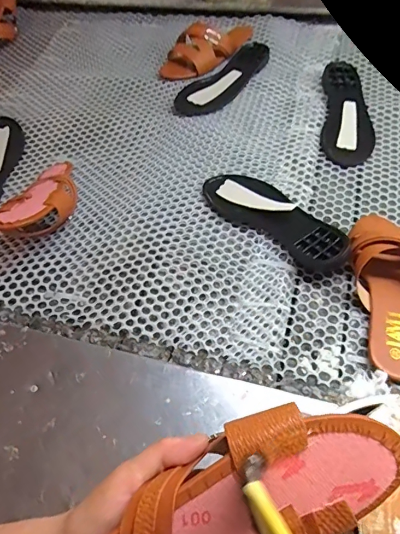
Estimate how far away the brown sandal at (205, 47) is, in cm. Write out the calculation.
Endpoints: (168, 80), (240, 25)
Real size ≈ 18.5 cm
Size in pixels = √((240 − 168)² + (80 − 25)²) = 91 px
Focal length ≈ 420 px
Depth = focal length × real size / size in pixels = 420 × 18.5 / 91 = 85.4 cm
